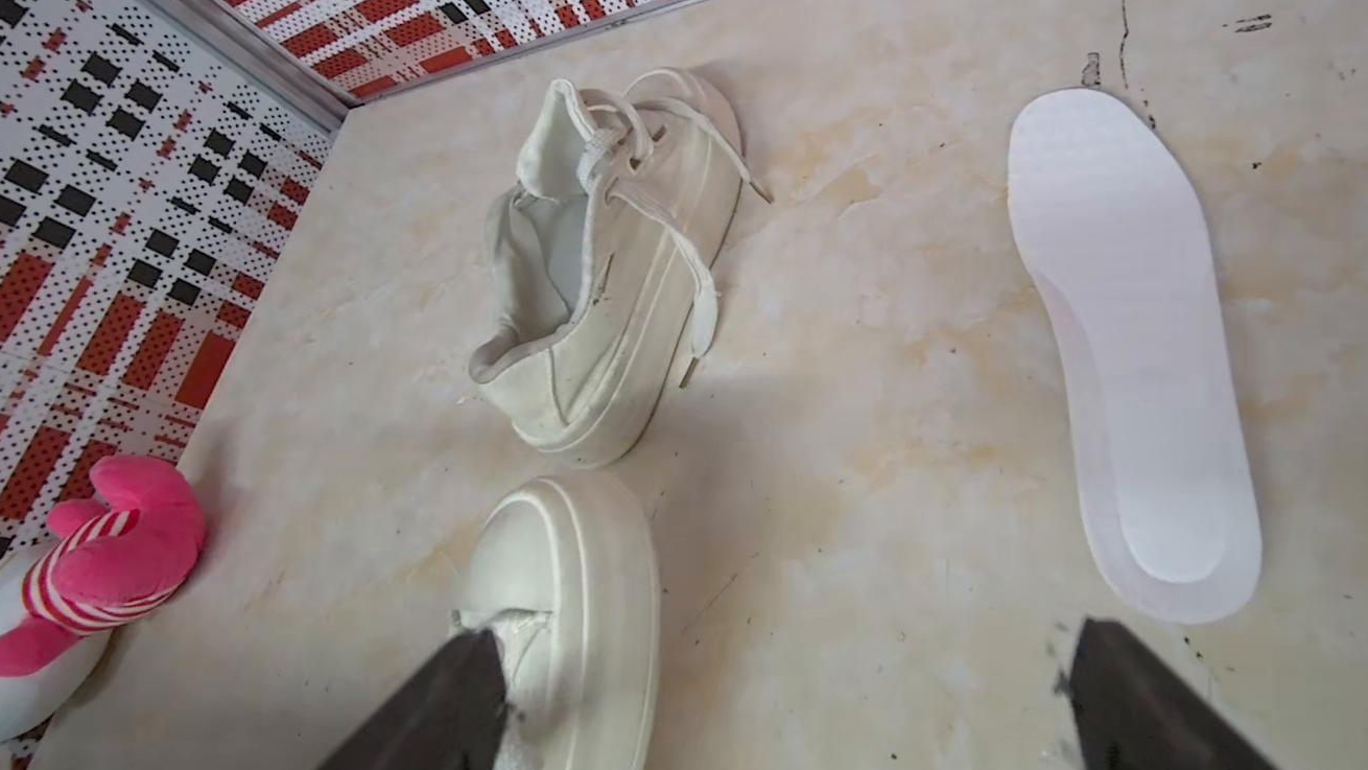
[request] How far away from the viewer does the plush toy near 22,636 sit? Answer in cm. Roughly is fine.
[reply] 45 cm
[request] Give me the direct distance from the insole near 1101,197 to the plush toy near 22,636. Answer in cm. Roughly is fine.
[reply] 70 cm
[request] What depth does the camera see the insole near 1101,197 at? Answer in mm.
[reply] 343 mm
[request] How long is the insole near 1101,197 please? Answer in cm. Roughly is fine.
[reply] 24 cm
